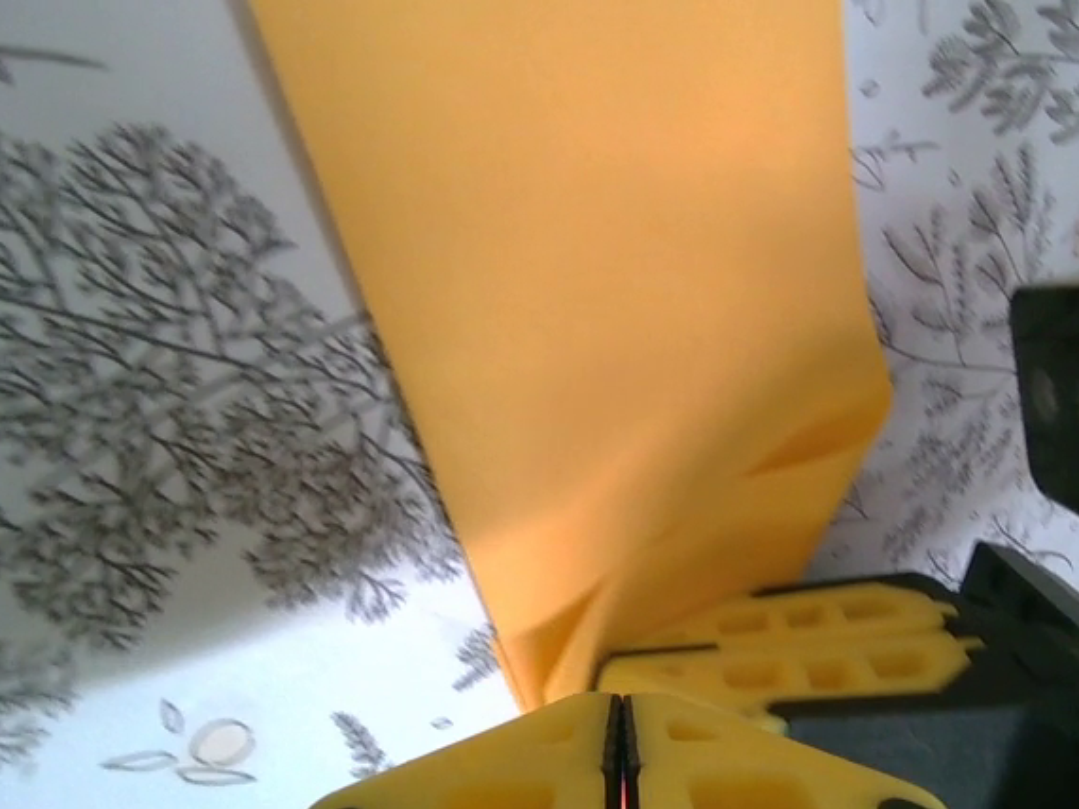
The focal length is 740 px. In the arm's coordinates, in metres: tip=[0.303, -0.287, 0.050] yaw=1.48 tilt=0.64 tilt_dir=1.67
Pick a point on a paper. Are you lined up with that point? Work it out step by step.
Paper: pixel (603, 322)
Spot straight below the gripper: (491, 606)
Gap right in the image ≈ 0.023 m
Gap up in the image ≈ 0.044 m
Image right, in the arm's axes = (cos(yaw), sin(yaw)) = (cos(1.48), sin(1.48)) = (0.091, 0.996)
Image up, in the arm's axes = (-sin(yaw), cos(yaw)) = (-0.996, 0.091)
Move = gap right * image right + gap up * image up = 0.023 * (0.091, 0.996) + 0.044 * (-0.996, 0.091) = (-0.042, 0.027) m
New position = tip + move = (0.303, -0.287) + (-0.042, 0.027) = (0.261, -0.260) m
Distance to move = sqrt((-0.042)^2 + 0.027^2) = 0.050 m
Lined up (within 0.02 m)? 0.050 >= 0.02, so no
